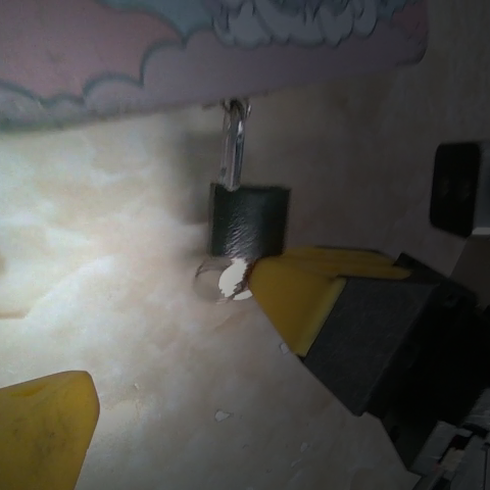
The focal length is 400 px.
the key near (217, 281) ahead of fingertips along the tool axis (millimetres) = 70
